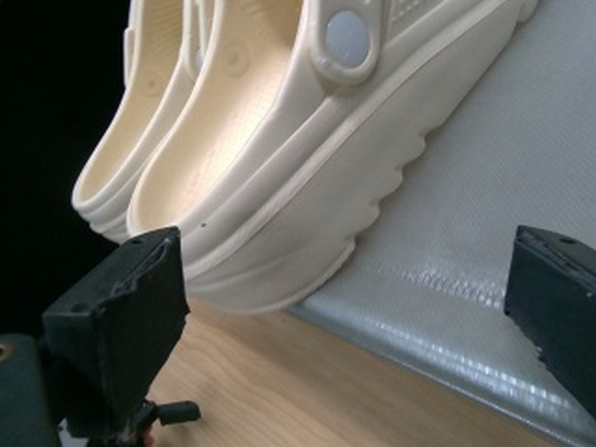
Tell me the distance from the viewpoint to the surface at (384, 185). Answer in cm. Roughly is fine. Write numbers in words.
Fifteen centimetres.
Find the distance between the surface at (86, 118) and the camera. Answer in cm. Roughly is fine. Write numbers in words.
Fifty-three centimetres.
between the surface at (328, 71) and the surface at (583, 298) which is further from camera
The surface at (328, 71).
